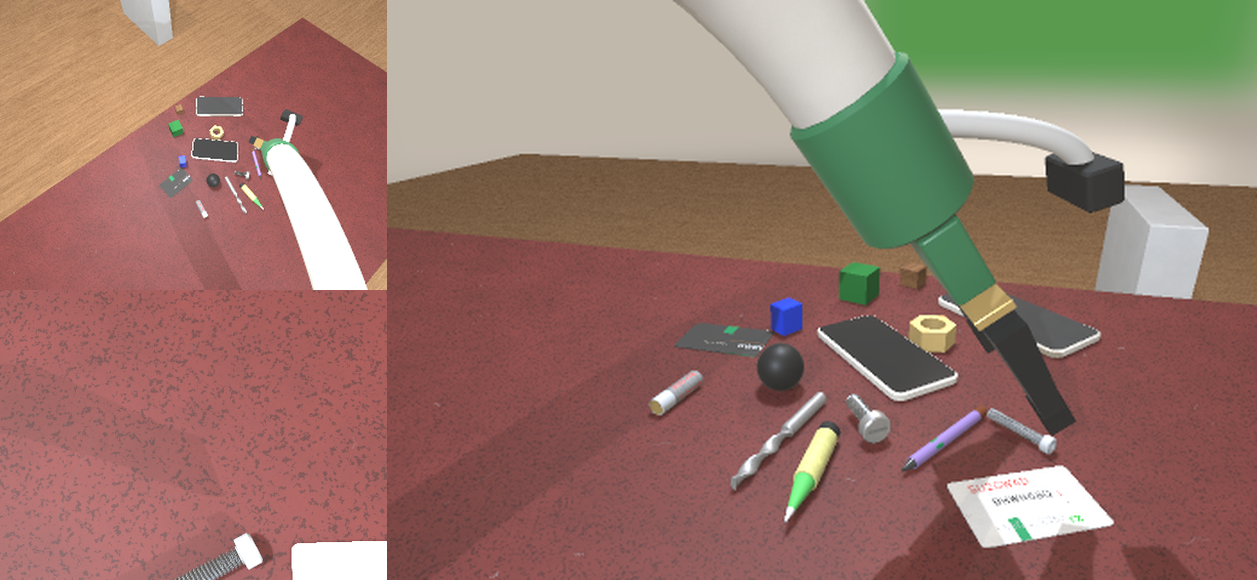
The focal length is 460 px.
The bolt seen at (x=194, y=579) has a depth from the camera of 16.7 centimetres.
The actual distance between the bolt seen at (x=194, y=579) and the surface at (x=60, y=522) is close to 6.1 centimetres.
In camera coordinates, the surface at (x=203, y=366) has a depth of 20.1 centimetres.
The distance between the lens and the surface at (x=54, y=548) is 18.7 centimetres.
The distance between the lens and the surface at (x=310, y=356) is 19.5 centimetres.
